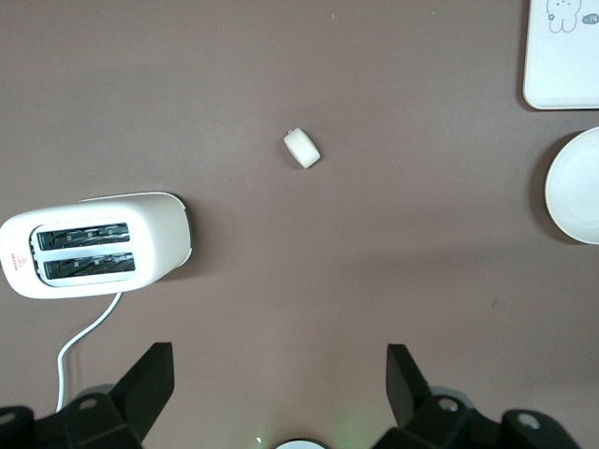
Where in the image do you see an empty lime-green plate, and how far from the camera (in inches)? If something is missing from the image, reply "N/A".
N/A
Roughly how far is point (305, 142) from point (461, 314) in the actual scene? In inches, please. Round it. Number only.
17
Say the depth of point (399, 87). In inches, please. Round it. Number only.
24
How far away does the toaster @ (98, 247) sit from the point where this was shot? In inches, please. Round it. Number only. If something is missing from the image, reply "N/A".
20
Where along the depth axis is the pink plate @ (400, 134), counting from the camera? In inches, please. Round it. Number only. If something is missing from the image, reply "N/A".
N/A
